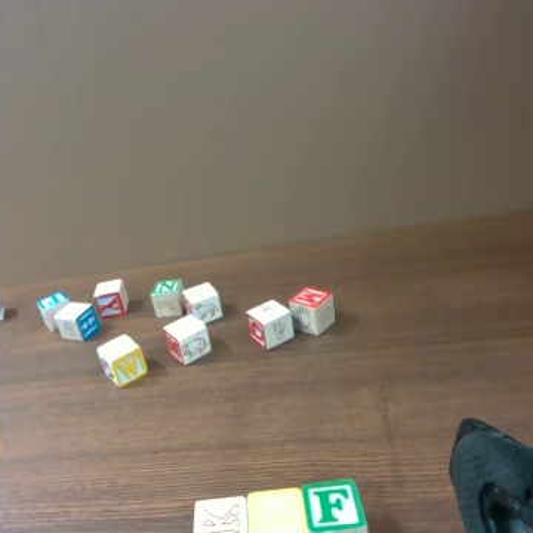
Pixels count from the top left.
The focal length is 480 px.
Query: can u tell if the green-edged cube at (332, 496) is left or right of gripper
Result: It's right for the green-edged cube at (332, 496).
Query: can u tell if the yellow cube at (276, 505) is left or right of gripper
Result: It's right for the yellow cube at (276, 505).
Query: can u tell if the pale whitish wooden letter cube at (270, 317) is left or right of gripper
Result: It's right for the pale whitish wooden letter cube at (270, 317).
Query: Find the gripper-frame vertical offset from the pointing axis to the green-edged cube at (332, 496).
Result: The gripper's vertical error to the green-edged cube at (332, 496), expressed in its own frame, is 146 mm down.
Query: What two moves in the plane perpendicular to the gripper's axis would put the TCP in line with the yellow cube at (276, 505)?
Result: The sideways and vertical offset from the gripper's axis to the yellow cube at (276, 505) is 29 mm right and 152 mm down.
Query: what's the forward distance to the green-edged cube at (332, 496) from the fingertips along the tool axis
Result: 109 mm in the pointing direction.
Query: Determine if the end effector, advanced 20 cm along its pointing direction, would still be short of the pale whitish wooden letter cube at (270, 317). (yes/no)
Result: Yes.
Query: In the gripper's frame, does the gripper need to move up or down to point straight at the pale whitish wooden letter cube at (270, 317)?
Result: In the gripper frame, the vertical direction toward the pale whitish wooden letter cube at (270, 317) is down.
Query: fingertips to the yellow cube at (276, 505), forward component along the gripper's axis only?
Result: About 108 mm.
